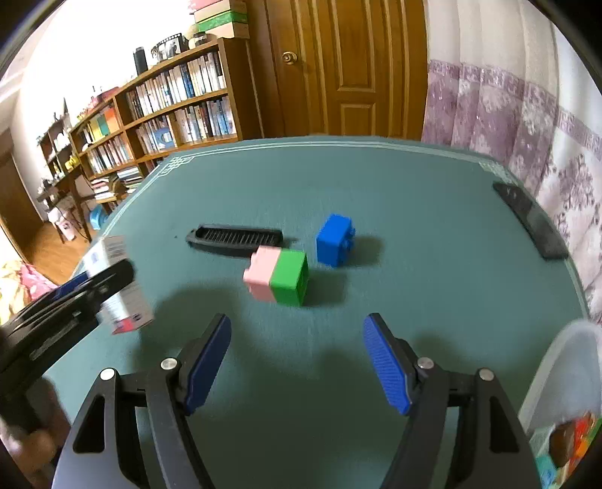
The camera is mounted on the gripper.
camera depth of the point at column 108, row 211 - 150.0 centimetres
depth of the point at column 323, row 176 - 30.3 centimetres
straight-line distance the point at column 361, row 100 to the point at column 323, row 176 - 93.3 centimetres
more remote of the point at column 219, row 106 and the point at column 215, row 342 - the point at column 219, row 106
nearer the camera, the point at column 230, row 93 or the point at column 133, row 282 - the point at column 133, row 282
